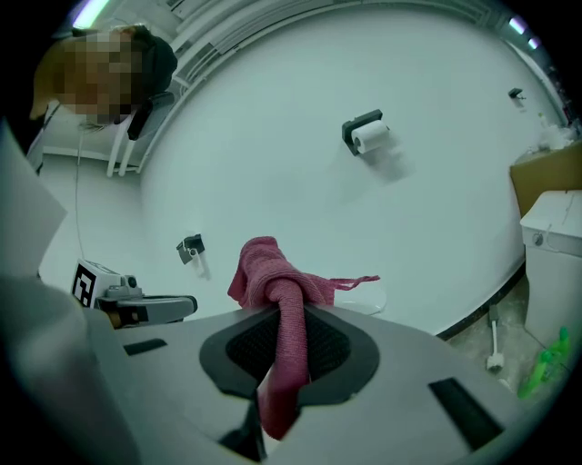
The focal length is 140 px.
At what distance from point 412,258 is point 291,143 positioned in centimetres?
69.9

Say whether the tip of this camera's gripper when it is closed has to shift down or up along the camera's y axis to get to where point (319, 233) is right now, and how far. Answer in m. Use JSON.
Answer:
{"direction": "up", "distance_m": 0.053}

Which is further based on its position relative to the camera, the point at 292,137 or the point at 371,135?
the point at 292,137

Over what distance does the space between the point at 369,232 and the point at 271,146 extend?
0.581 metres

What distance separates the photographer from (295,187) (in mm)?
570

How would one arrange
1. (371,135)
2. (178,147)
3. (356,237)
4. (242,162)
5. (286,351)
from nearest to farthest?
(286,351) < (371,135) < (356,237) < (242,162) < (178,147)

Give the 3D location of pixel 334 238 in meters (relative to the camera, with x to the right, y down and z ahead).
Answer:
(0.164, 0.018, 0.530)

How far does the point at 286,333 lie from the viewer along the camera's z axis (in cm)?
8.6

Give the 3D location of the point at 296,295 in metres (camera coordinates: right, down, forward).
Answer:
(0.003, 0.046, 0.098)

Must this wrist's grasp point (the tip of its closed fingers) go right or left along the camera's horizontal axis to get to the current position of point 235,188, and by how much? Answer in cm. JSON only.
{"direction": "left", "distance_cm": 29.6}

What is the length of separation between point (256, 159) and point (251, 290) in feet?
2.243

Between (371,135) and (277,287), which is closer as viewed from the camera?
(277,287)

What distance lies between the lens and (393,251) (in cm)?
45.4

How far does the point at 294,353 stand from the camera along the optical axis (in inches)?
3.11

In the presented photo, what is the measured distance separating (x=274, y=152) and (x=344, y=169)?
1.089 ft

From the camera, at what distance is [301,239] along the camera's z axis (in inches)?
22.68

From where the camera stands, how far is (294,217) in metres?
0.581

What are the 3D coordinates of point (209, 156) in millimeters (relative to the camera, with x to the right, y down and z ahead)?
(-534, -498, 738)

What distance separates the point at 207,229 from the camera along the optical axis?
763 mm

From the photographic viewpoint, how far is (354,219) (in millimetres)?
500

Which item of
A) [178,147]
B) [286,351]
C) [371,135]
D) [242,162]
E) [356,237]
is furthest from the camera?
[178,147]

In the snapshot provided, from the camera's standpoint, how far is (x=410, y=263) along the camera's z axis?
0.430m

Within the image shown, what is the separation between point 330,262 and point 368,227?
0.204 meters

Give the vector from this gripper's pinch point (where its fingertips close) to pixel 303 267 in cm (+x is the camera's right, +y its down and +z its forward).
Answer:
(5.3, 9.2, 47.5)

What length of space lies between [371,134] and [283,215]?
0.453m

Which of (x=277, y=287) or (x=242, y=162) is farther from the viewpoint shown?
(x=242, y=162)

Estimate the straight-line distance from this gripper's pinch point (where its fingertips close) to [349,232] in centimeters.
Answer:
46.5
